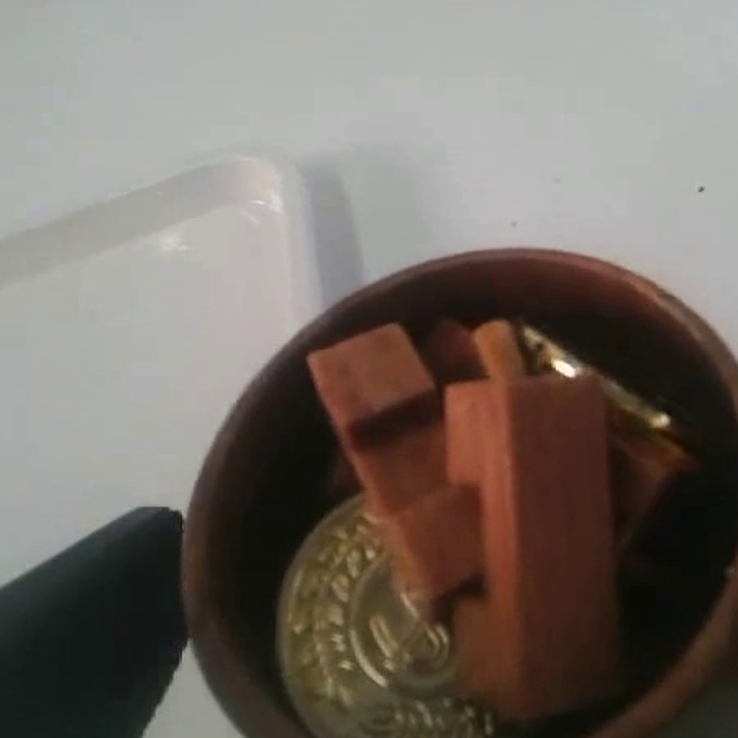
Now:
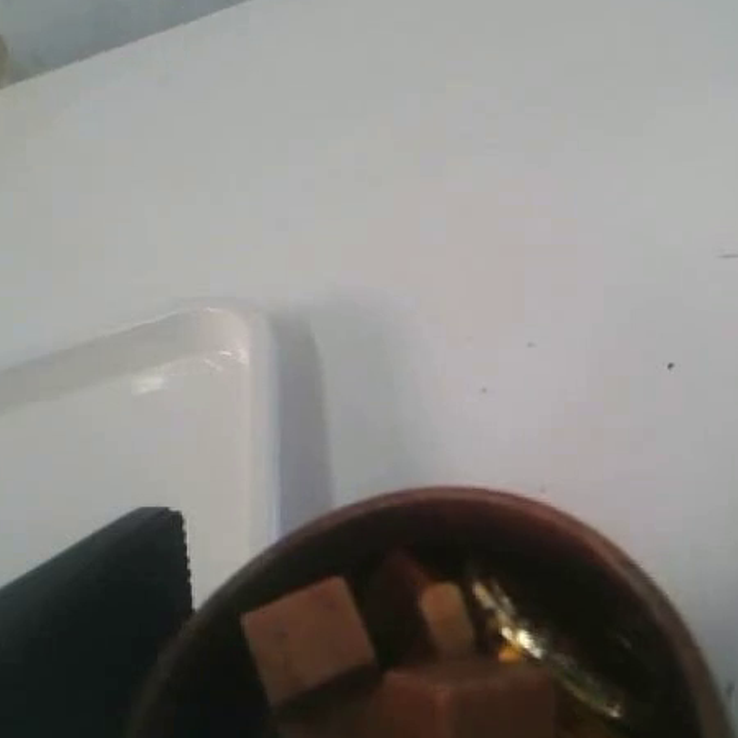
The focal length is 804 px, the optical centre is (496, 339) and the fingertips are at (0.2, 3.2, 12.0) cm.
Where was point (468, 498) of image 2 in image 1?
[513, 258]
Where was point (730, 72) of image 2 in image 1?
out of view
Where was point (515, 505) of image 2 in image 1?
[560, 261]
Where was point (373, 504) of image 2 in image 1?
[420, 269]
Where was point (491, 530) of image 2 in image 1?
[536, 287]
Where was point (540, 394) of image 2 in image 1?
[571, 225]
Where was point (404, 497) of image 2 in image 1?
[450, 261]
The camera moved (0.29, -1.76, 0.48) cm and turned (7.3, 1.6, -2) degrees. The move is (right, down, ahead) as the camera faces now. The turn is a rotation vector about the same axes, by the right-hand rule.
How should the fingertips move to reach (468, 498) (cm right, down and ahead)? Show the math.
In image 1: (513, 258)
Lens distortion: small
Corrected for the turn = (513, 258) rotated by (-7.3, -1.6, 2) degrees = (492, 361)
Shift in y = 361 - 498 = -137 px
Pixels from centre = 361 - 339 = 22 px
Depth = (focal length * move down - pixels from centre * move ahead) / shift = (804 * (-1.76) - 22 * 0.48) / (-137) = (-1415.04 - 10.56) / (-137) = -1425.6 / (-137) = 10.4 cm
Right of the camera = (x - centre x) * depth / focal length = (468 - 496) * 10.4 / 804 = -0.4 cm
Down from the camera = (y - centre y) * depth / focal length = (498 - 339) * 10.4 / 804 = 2.1 cm
From the fingertips = (right, down, depth) - fingertips = (-0.4, 2.1, 10.4) - (0.2, 3.2, 12.0) = (-0.6, -1.1, -1.6) cm
Between the fingers? maybe
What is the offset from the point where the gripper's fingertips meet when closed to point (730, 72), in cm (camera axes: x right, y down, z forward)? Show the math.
In image 1: out of view, so can't triangulate
Estimated depth: about 31.0 cm
Right of the camera: about 8.9 cm
Down from the camera: about -10.2 cm
From the fingertips = (right, down, depth) - fingertips = (8.9, -10.2, 31.0) - (0.2, 3.2, 12.0) = (8.7, -13.4, 19.0) cm
Between the fingers? no
